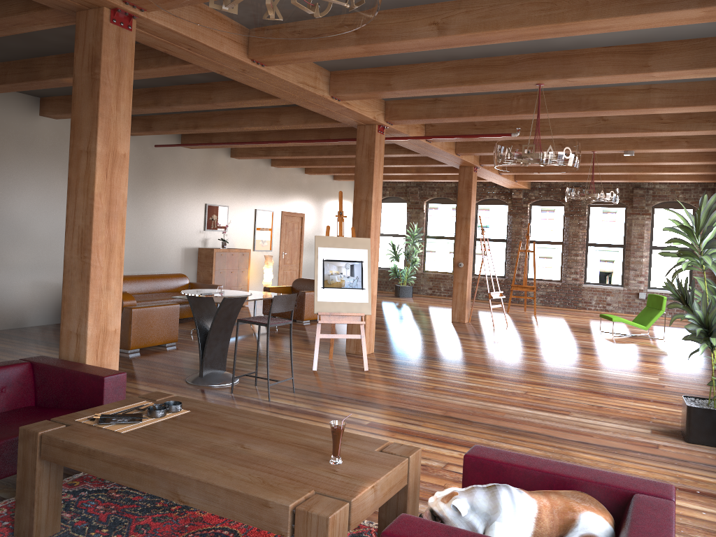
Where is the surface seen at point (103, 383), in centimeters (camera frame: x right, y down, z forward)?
(-161, 91, 392)

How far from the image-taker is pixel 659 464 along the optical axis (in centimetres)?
457

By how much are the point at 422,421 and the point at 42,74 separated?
5513 mm

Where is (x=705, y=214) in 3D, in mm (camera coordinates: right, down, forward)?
(2873, -211, 5116)

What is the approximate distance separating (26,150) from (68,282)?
5.56 m

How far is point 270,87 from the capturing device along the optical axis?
255 inches

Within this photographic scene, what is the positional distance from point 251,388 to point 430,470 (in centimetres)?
253

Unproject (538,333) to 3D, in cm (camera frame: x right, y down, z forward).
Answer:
(328, 170, 1129)

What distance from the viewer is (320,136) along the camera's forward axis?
1034 cm

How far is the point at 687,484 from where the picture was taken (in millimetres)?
4196

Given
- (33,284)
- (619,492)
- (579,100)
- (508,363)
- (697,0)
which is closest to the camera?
(619,492)

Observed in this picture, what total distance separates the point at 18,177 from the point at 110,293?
18.2 feet

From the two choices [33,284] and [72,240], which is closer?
[72,240]

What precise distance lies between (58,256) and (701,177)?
12348mm

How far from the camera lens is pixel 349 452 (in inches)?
114

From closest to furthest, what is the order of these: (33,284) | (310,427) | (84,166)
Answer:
(310,427) < (84,166) < (33,284)

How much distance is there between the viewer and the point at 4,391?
403cm

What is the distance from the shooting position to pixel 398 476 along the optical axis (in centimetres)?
276

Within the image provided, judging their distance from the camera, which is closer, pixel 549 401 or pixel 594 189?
pixel 549 401

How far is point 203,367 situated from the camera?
20.6 feet

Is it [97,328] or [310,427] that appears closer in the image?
[310,427]

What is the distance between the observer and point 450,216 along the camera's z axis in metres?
17.6

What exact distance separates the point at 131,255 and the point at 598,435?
832 centimetres
